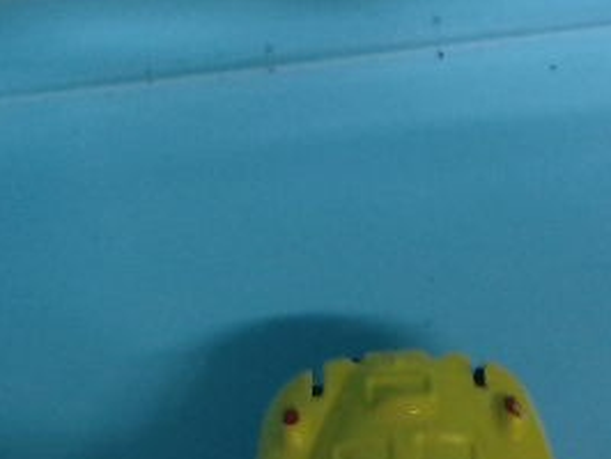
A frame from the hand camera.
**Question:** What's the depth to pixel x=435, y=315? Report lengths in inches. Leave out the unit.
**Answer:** 7.6

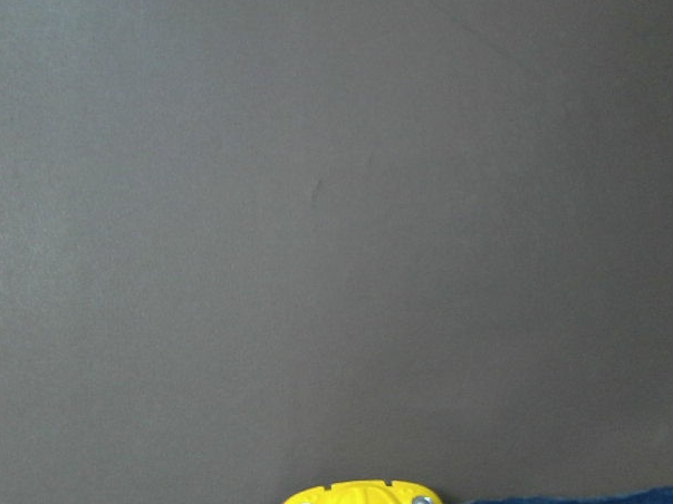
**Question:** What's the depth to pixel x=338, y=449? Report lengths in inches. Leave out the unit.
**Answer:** 6.3

